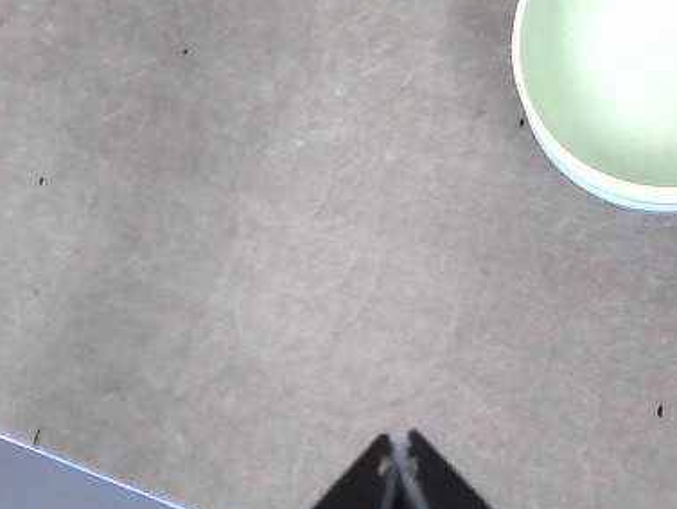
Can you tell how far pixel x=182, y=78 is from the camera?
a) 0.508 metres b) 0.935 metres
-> a) 0.508 metres
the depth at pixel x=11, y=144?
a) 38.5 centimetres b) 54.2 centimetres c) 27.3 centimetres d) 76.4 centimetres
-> b) 54.2 centimetres
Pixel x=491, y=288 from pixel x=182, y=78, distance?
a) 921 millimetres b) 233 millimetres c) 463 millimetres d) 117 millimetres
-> b) 233 millimetres
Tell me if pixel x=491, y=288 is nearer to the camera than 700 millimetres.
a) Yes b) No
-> a) Yes
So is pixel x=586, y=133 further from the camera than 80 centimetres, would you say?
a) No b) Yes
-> a) No
